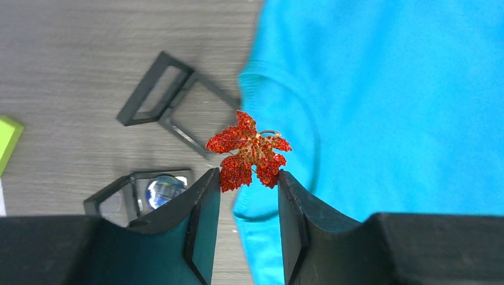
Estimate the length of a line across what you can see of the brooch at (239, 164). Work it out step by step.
Real size ≈ 3.9 cm
Edge pixels: (223, 192), (260, 132)
Size in the image = √((260 - 223)² + (192 - 132)²) = 70 px
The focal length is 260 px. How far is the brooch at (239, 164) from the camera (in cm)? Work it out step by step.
Depth = focal length · real size / size in the image = 260 · 3.9 / 70 = 14.5 cm
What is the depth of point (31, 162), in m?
0.288
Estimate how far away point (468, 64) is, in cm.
26.8
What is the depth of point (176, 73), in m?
0.272
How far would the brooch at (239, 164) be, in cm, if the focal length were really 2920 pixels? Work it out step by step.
Depth = focal length · real size / size in the image = 2920 · 3.9 / 70 = 162.7 cm
